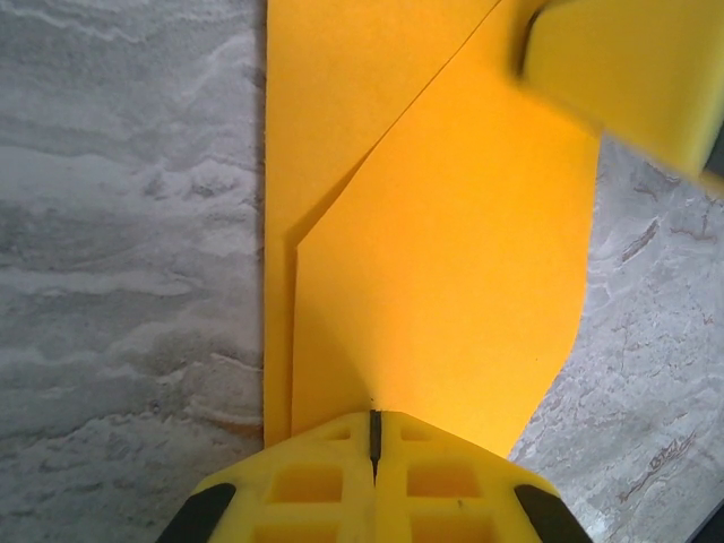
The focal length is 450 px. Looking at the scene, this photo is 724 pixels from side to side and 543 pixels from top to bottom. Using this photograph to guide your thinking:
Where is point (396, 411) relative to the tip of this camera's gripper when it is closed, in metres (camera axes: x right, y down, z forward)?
(0.005, -0.005, 0.004)

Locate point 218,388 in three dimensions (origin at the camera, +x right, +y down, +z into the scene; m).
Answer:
(-0.025, 0.019, 0.074)

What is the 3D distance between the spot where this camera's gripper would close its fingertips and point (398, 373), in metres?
0.014

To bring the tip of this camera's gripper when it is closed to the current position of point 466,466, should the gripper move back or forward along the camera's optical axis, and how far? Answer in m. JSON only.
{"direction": "back", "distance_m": 0.024}

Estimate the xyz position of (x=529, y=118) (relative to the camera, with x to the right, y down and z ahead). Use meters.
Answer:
(0.037, -0.035, 0.100)

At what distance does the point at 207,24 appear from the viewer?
0.202ft

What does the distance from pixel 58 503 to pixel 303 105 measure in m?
0.070

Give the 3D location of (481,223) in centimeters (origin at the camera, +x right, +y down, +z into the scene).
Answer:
(2.5, -1.1, 9.9)

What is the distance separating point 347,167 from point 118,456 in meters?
0.058

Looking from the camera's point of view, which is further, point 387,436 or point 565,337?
point 565,337

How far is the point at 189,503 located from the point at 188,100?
55mm

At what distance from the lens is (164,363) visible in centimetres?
6.8

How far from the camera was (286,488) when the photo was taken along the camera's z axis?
2.76 inches

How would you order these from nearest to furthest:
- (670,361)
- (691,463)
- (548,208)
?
(548,208) → (670,361) → (691,463)

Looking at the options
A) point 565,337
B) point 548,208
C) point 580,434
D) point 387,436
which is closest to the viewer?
point 387,436

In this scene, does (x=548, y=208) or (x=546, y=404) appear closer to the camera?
(x=548, y=208)

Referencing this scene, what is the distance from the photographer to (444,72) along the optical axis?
0.275 ft

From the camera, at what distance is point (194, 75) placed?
6.2 cm

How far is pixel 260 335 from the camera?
0.250 ft

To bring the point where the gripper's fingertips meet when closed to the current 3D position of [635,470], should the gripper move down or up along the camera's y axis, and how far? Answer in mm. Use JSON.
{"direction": "down", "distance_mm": 51}

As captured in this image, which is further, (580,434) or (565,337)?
(580,434)

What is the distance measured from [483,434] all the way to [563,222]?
6.1 centimetres

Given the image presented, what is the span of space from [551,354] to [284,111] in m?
0.104

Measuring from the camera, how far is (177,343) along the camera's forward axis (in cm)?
6.8

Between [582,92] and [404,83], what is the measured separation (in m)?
0.035

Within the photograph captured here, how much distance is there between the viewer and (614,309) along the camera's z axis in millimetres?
148

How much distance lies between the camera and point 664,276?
166 millimetres
